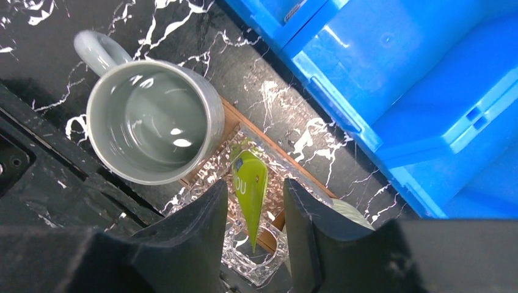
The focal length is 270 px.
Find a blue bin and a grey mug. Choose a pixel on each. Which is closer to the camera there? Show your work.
Blue bin: at (404, 64), depth ≈ 31.4 cm
Grey mug: at (155, 114), depth ≈ 26.7 cm
Compare the depths: 26.7 < 31.4
Closer: grey mug
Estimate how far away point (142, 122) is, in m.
0.263
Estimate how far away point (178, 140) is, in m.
0.274
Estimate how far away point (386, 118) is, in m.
0.306
